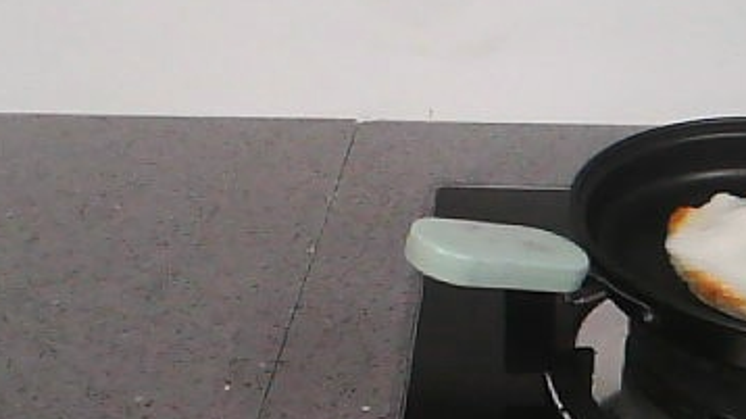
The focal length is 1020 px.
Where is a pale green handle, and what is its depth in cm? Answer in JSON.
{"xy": [461, 251], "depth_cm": 31.5}
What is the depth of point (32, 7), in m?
0.685
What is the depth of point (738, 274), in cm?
37.9
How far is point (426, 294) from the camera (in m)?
0.506
